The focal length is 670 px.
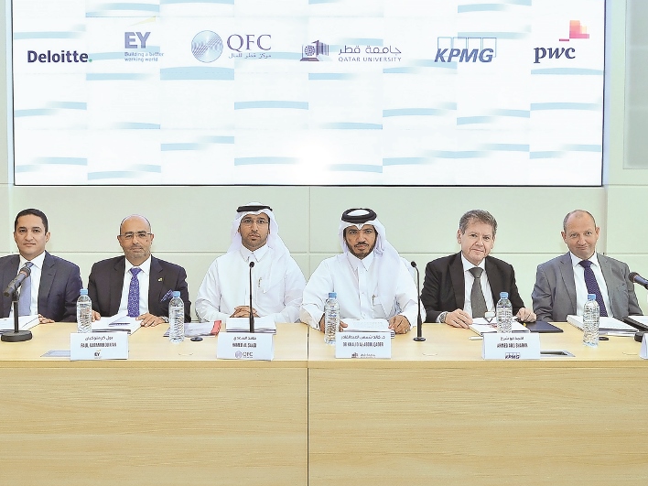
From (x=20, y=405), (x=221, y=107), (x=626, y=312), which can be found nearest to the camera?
(x=20, y=405)

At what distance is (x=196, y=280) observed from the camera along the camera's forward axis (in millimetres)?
4471

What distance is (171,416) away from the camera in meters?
2.31

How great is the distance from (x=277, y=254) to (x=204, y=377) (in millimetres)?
1663

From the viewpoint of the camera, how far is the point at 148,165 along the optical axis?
4.43 metres

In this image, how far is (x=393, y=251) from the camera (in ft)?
11.9

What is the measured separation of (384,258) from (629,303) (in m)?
1.38

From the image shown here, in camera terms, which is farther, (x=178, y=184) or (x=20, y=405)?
(x=178, y=184)

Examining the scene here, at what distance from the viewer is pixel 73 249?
14.5 ft

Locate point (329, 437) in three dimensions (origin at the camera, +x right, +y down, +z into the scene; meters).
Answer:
(0.02, 0.66, 2.31)

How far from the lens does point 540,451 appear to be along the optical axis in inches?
91.1

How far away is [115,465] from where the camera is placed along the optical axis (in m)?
2.30

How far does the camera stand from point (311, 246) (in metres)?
4.43

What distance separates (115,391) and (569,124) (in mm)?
3443

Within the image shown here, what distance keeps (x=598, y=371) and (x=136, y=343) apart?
1692 mm

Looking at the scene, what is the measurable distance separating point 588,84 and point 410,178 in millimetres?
1327

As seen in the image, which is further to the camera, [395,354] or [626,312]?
[626,312]

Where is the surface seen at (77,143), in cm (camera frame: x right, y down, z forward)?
(-163, -66, 441)

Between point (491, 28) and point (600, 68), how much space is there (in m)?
0.77

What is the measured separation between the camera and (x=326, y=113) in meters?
4.42

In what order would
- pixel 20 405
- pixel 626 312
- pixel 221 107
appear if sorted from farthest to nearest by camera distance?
pixel 221 107, pixel 626 312, pixel 20 405

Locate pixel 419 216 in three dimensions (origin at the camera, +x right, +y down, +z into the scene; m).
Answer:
(0.63, -0.17, 4.42)

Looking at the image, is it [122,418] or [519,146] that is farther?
[519,146]
